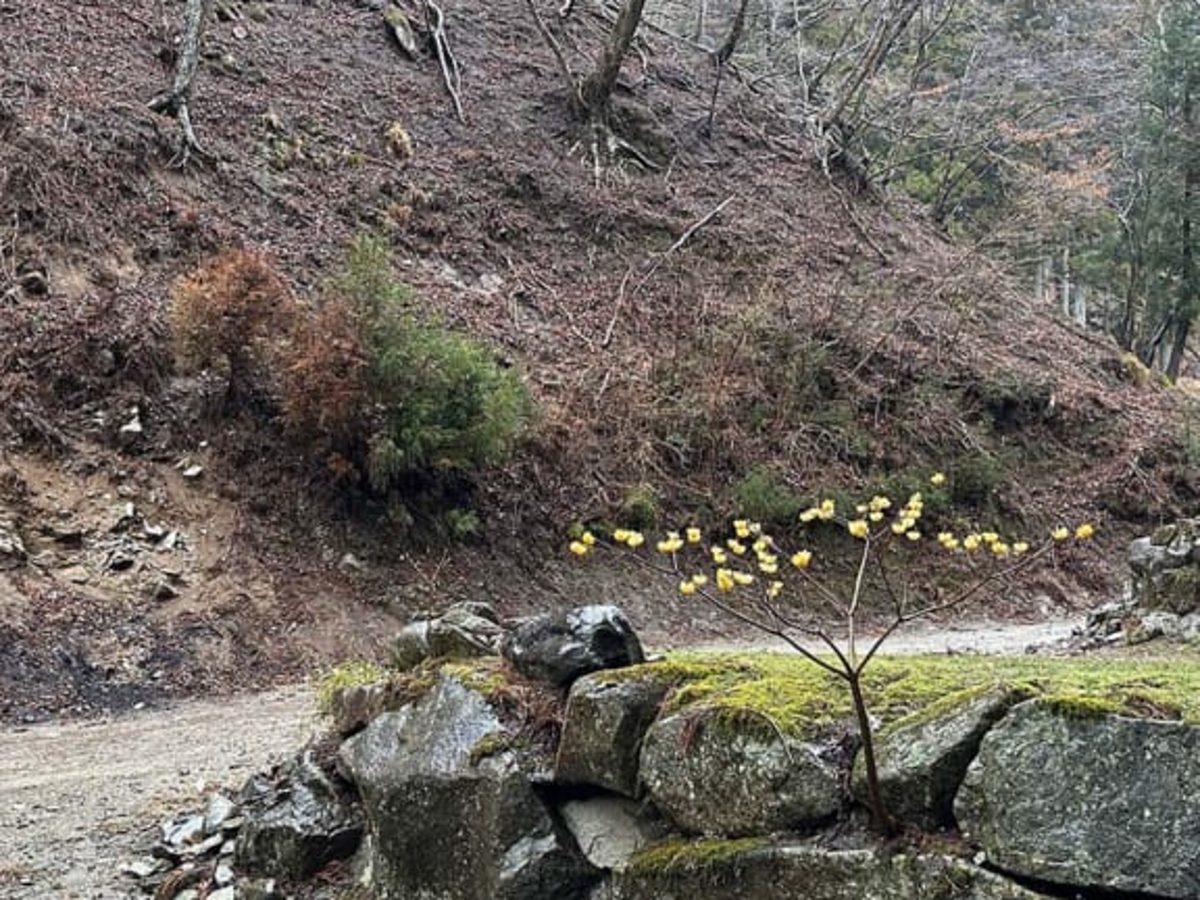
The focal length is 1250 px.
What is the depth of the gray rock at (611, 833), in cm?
421.9
